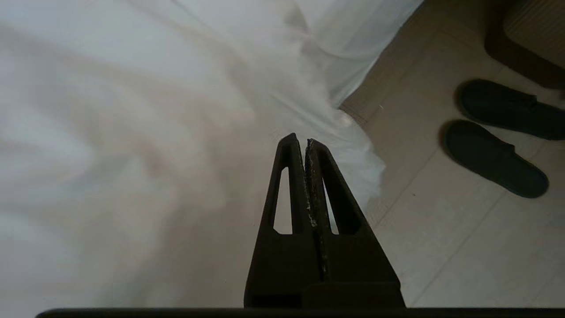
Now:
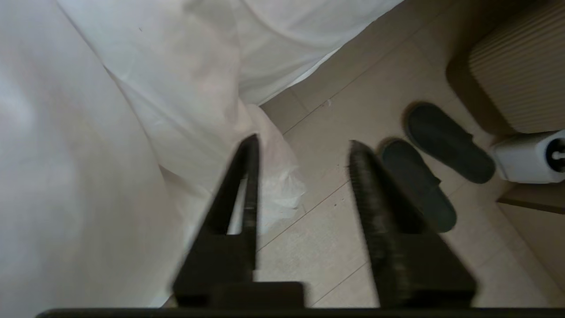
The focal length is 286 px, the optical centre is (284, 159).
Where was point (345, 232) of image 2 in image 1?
[432, 219]
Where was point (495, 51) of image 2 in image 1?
[527, 13]
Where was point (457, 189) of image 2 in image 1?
[536, 151]
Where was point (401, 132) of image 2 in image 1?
[458, 113]
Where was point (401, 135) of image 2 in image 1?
[459, 116]
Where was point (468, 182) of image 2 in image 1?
[548, 141]
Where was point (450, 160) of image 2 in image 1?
[518, 125]
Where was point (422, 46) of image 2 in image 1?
[453, 33]
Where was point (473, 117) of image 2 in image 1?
[529, 78]
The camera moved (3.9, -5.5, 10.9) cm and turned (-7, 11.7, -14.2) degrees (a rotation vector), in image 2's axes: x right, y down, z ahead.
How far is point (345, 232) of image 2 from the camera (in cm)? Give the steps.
Same point in image 1: (432, 219)
Lens distortion: small
With the camera's turn undone = (432, 219) rotated by (7, -11.7, 14.2) degrees = (349, 205)
Shift in y = 205 − 232 = -27 px
Pixels from centre = 205 − 159 = 46 px
Depth = (focal length × move down − pixels from centre × move ahead) ÷ shift = (286 × (-5.5) − 46 × 10.9) ÷ (-27) = (-1573 − 501.4) ÷ (-27) = -2074.4 ÷ (-27) = 76.8 cm
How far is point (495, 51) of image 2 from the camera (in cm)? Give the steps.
Same point in image 1: (527, 13)
Lens distortion: small
With the camera's turn undone = (527, 13) rotated by (7, -11.7, 14.2) degrees = (478, 45)
Shift in x = 478 − 495 = -17 px
Pixels from centre = 478 − 284 = 194 px
Depth = (focal length × move right − pixels from centre × move ahead) ÷ shift = (286 × 3.9 − 194 × 10.9) ÷ (-17) = (1115.4 − 2114.6) ÷ (-17) = -999.2 ÷ (-17) = 58.8 cm
